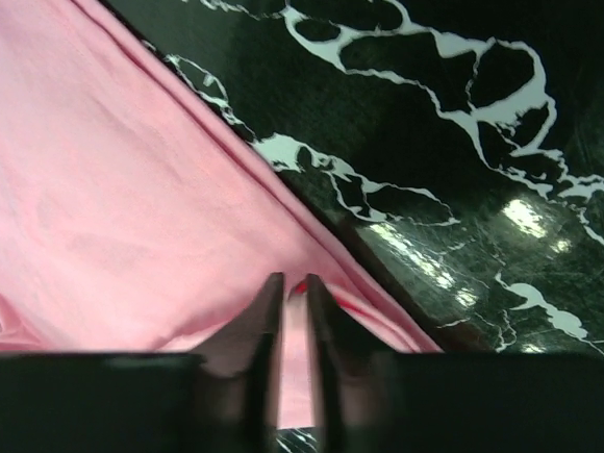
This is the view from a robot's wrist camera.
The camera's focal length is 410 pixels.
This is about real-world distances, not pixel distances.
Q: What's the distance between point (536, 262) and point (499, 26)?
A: 0.071 m
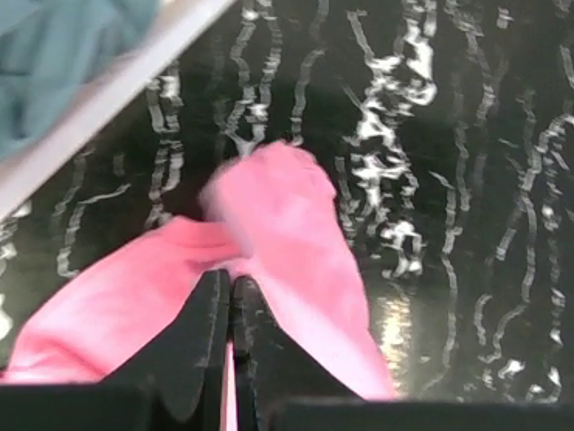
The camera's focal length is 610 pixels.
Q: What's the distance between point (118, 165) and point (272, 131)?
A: 0.113 m
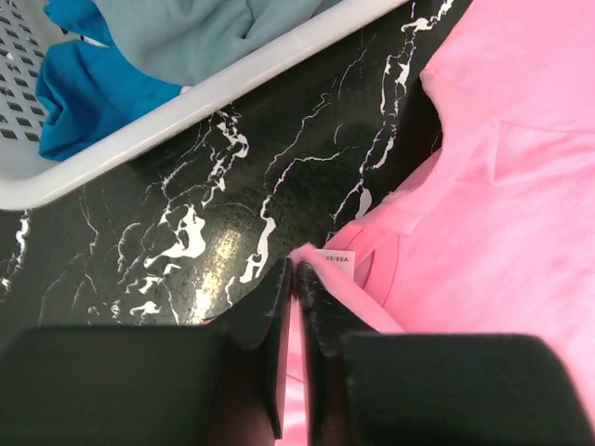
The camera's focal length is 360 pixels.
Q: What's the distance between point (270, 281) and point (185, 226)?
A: 0.169 m
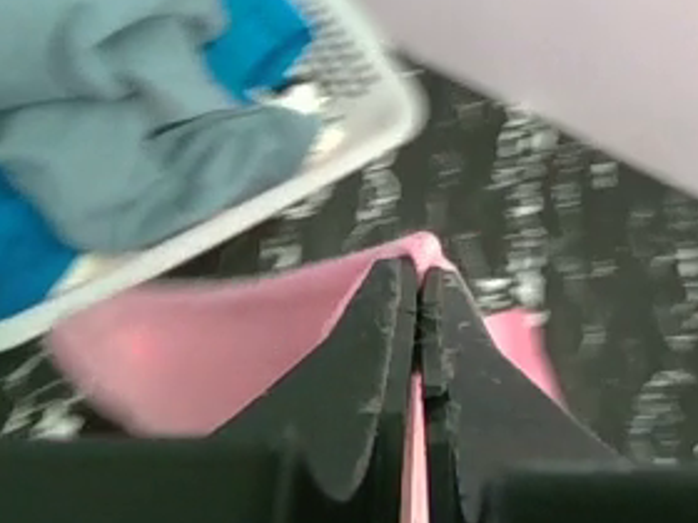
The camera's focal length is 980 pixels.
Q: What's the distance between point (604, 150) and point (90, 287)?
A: 0.526 m
